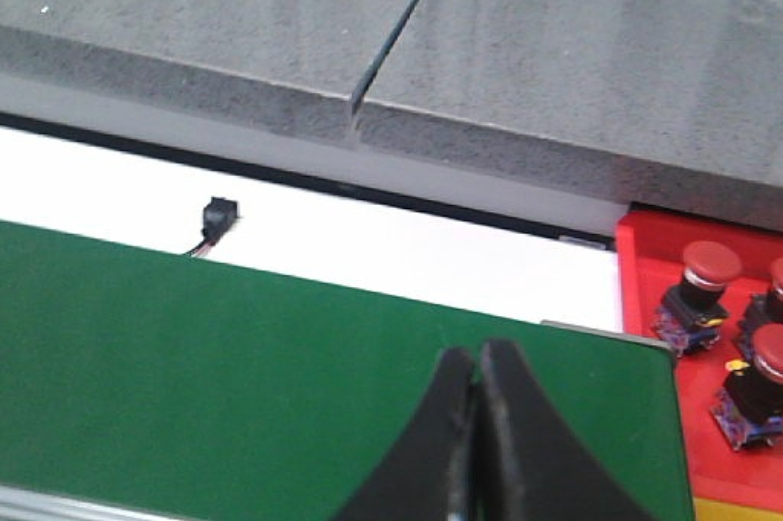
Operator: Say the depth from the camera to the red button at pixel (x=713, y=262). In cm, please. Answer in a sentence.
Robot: From where the picture was taken, the red button at pixel (x=713, y=262) is about 48.2 cm away.
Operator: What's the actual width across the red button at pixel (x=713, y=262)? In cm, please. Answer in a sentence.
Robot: To fit around the red button at pixel (x=713, y=262), the fingers should spread 3.7 cm.
